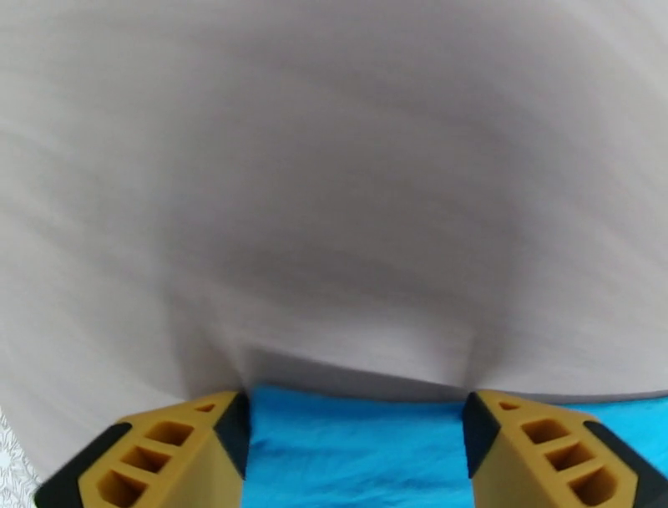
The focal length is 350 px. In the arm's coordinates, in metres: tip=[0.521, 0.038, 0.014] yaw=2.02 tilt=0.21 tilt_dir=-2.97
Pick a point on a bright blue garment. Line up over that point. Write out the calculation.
Bright blue garment: at (323, 452)
Going straight down, the gripper lands at: (354, 418)
Offset right in the picture ~ -0.010 m
Offset up in the picture ~ -0.016 m
Picture right, in the arm's axes = (cos(yaw), sin(yaw)) = (cos(2.02), sin(2.02)) = (-0.434, 0.901)
Picture up, in the arm's axes = (-sin(yaw), cos(yaw)) = (-0.901, -0.434)
Move = offset right * picture right + offset up * picture up = -0.010 * (-0.434, 0.901) + (-0.016) * (-0.901, -0.434) = (0.019, -0.002) m
Target = tip + move = (0.521, 0.038) + (0.019, -0.002) = (0.540, 0.036) m
Length of the move = sqrt(0.019**2 + (-0.002)**2) = 0.019 m
Lined up to begin with (within 0.02 m)? 0.019 < 0.02, so yes
